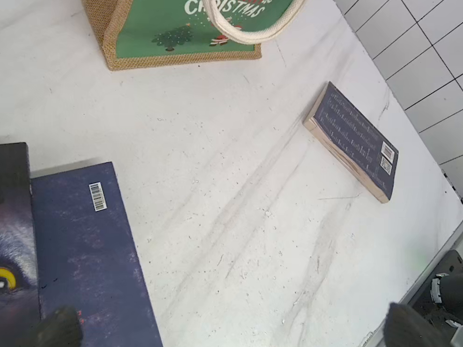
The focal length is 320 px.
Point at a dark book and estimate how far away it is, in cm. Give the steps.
Location: (335, 122)
Edges: (315, 102), (394, 180)
Size in the image = √((394 - 315)² + (180 - 102)²) = 111 px
Real size ≈ 18.5 cm
Distance from the camera = focal length × real size / size in the image = 320 × 18.5 / 111 = 53.3 cm
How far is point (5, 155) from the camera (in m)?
0.253
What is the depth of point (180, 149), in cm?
38.2
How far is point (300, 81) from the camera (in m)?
0.558
